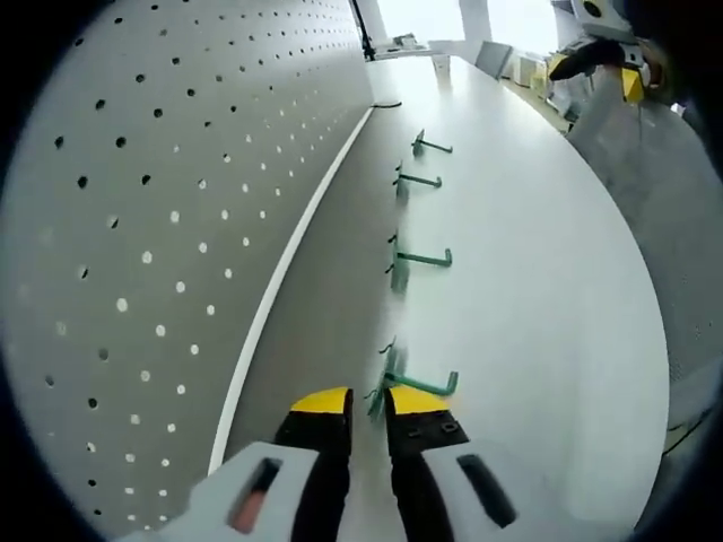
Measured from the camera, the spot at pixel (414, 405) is 8.2 cm away.
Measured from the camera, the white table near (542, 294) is 13.0 cm away.
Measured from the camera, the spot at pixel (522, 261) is 14.7 cm away.
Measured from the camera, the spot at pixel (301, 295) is 17.0 cm away.
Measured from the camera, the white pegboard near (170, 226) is 8.7 cm away.
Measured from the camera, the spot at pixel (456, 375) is 11.8 cm away.
